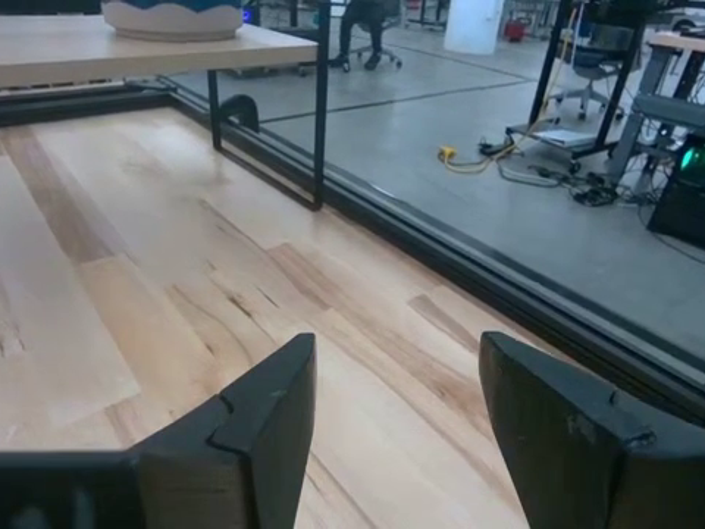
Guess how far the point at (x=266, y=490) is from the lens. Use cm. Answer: 6.7 cm
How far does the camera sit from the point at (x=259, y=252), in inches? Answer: 15.4 in
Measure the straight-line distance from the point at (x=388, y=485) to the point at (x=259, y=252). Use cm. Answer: 22.2 cm
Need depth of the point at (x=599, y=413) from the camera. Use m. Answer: 0.067 m
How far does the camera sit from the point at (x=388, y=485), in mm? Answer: 226 mm
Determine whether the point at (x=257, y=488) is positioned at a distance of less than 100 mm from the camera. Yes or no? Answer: Yes
